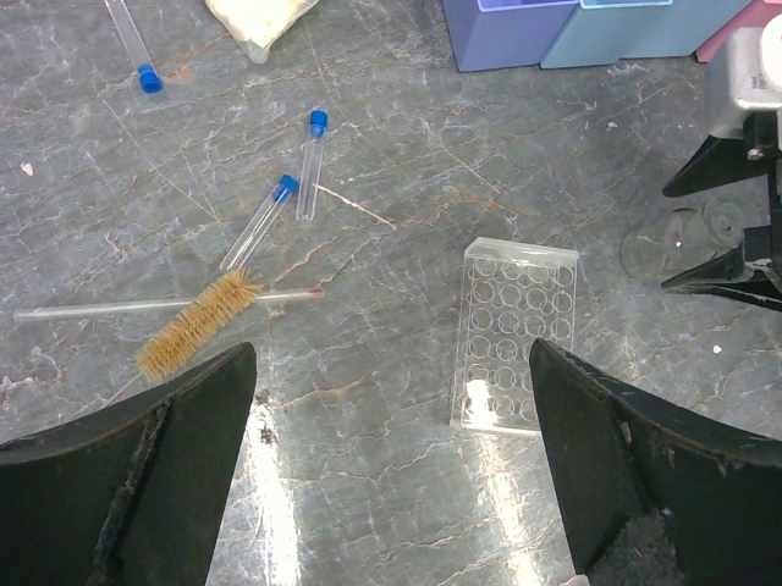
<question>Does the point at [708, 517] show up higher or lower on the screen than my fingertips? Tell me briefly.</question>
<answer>In the frame, the point at [708, 517] appears lower than the fingertips.</answer>
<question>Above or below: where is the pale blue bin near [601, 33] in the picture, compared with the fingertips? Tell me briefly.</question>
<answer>The pale blue bin near [601, 33] appears above the fingertips in the picture.</answer>
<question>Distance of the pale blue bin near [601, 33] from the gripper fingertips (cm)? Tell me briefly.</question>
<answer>Something like 34.5 centimeters.</answer>
